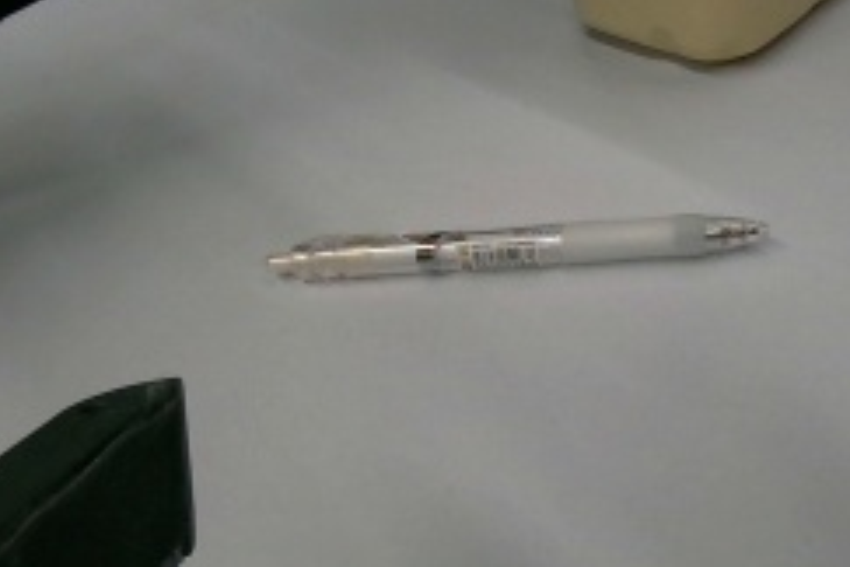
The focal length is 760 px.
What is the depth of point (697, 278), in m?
0.199
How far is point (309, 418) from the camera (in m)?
0.205
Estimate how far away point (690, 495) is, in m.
0.162
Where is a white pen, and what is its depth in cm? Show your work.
Position in the image: (585, 243)
Endpoints: (271, 262), (766, 230)
Size in the image = sqrt((766 - 271)**2 + (262 - 230)**2) = 496 px
Real size ~ 14.6 cm
Distance = focal length * real size / size in the image = 760 * 14.6 / 496 = 22.4 cm
